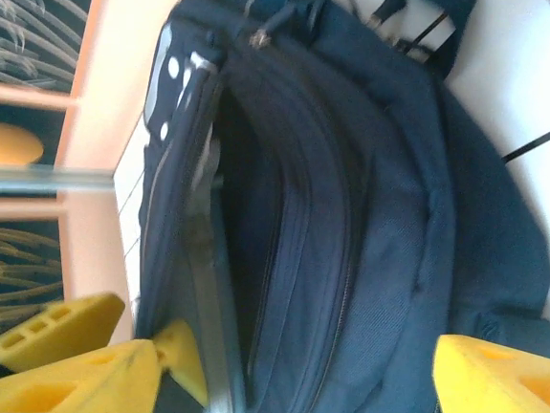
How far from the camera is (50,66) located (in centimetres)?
61.0

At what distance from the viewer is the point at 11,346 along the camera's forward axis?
17.7 cm

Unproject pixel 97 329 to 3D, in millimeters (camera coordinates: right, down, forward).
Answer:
(-99, 68, 210)

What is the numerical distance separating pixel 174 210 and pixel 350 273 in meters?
0.08

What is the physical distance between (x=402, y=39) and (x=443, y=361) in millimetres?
231

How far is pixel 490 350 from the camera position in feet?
0.25

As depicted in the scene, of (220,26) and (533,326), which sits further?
(220,26)

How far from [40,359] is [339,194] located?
164 mm

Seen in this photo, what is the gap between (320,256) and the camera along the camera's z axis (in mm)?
173

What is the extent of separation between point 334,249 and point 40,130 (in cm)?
76.3

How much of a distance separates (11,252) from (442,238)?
2.869ft

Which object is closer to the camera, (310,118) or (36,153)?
(310,118)

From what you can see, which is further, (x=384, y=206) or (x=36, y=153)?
(x=36, y=153)

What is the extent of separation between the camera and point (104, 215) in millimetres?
906

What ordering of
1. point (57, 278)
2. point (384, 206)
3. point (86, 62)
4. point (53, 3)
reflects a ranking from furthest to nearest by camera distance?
point (57, 278) → point (86, 62) → point (53, 3) → point (384, 206)

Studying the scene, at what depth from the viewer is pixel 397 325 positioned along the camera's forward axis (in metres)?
0.16

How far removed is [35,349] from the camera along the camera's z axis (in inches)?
7.11

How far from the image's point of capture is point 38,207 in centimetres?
84.2

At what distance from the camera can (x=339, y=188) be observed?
164mm

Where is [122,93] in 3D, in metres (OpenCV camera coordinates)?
(-0.272, -0.203, 0.688)

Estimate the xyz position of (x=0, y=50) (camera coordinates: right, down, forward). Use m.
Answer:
(-0.400, -0.228, 0.566)

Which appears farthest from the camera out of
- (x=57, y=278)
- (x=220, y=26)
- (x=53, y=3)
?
(x=57, y=278)

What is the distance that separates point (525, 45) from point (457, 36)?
0.04 metres
